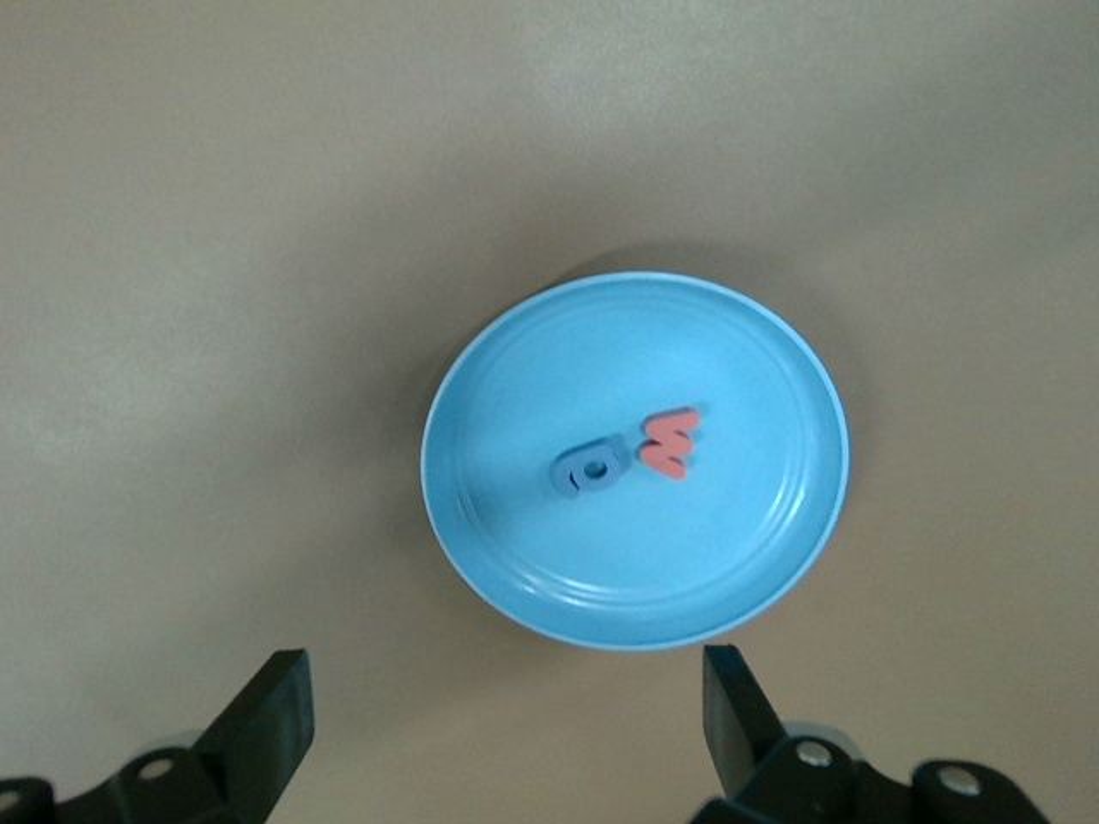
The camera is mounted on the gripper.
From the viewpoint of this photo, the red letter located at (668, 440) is 0.32m away.
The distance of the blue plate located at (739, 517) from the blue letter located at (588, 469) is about 0.08m.
